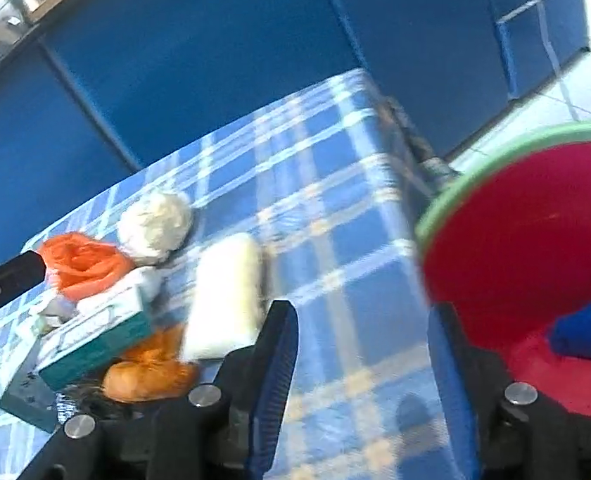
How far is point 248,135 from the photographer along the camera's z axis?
0.423 meters

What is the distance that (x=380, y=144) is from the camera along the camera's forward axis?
1.016 feet

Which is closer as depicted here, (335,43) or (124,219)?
(124,219)

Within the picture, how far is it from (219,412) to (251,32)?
717 millimetres

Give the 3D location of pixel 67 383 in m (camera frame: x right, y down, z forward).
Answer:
(-0.151, 0.094, 0.242)

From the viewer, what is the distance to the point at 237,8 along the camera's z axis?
647 millimetres

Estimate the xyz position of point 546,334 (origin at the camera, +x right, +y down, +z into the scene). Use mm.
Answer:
(249, 102, 378)

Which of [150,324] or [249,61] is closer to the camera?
[150,324]

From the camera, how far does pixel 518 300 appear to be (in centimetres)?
34.9

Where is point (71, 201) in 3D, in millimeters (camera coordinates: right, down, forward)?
(-408, -60, 705)

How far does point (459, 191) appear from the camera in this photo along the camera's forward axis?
0.898 ft

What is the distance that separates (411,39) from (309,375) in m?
0.798

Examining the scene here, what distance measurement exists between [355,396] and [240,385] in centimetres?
12.0

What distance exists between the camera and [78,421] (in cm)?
7.4

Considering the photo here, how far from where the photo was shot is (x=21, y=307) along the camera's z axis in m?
0.460

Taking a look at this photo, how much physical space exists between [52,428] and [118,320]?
14.2 centimetres

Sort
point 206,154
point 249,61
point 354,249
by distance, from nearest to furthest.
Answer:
point 354,249 → point 206,154 → point 249,61

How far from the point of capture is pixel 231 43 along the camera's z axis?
0.677m

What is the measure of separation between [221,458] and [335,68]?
0.802 metres

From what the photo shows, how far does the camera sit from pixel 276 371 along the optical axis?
9.8 centimetres

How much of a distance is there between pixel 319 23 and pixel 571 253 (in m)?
0.610

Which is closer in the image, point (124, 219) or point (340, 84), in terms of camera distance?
point (124, 219)

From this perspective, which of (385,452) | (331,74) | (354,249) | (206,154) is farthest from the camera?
(331,74)
